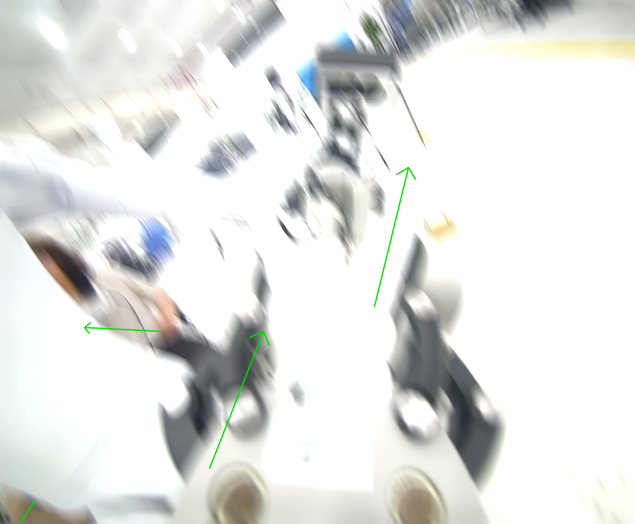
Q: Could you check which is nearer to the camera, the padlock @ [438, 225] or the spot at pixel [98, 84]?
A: The padlock @ [438, 225]
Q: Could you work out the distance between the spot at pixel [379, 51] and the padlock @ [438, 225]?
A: 0.24 m
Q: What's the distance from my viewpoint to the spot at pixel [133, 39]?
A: 3.64 m
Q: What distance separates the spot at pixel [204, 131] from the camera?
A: 5.57 m
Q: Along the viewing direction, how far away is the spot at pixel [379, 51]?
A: 0.18 m
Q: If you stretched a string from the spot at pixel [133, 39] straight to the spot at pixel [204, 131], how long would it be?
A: 2.11 m
